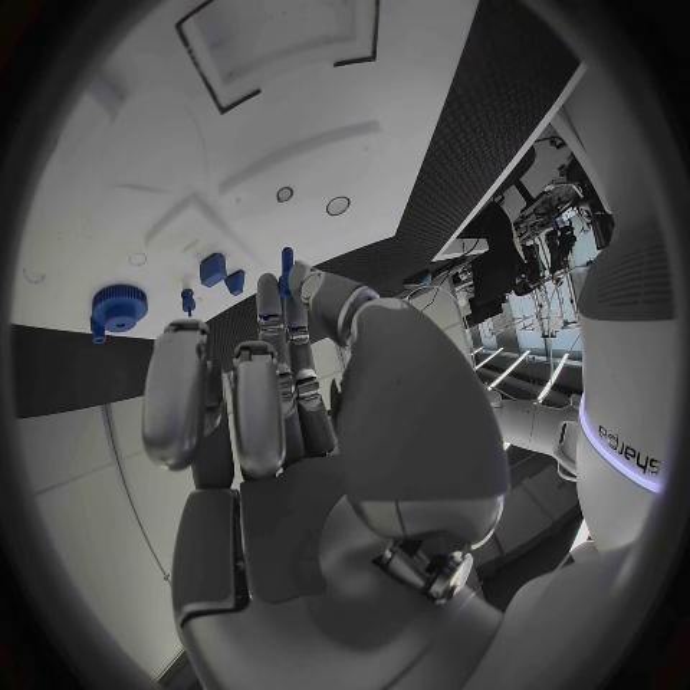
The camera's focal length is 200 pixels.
Is point <219, 167> out past 5 centimeters from the camera? Reply YES or NO. YES
Give me the depth of point <181, 219>. 9.4 centimeters
Point <181, 219> from point <227, 163>, distance? 4.8 centimeters
Is point <227, 345> more remote from the camera than point <413, 207>? Reply YES or NO. YES
I want to know how far point <219, 167> is from point <337, 199>. 9.7 centimeters
